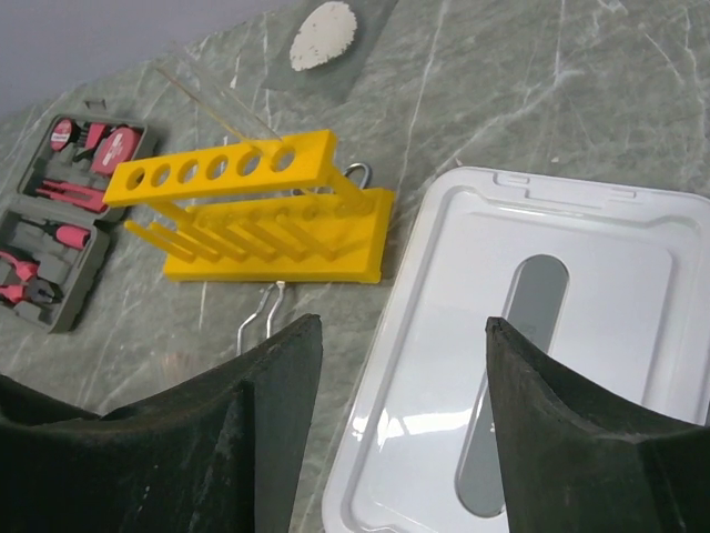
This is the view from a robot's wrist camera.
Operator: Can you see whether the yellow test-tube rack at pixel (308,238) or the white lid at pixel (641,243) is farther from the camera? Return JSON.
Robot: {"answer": "yellow test-tube rack"}
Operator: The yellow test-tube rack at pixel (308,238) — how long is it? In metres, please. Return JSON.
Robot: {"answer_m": 0.245}
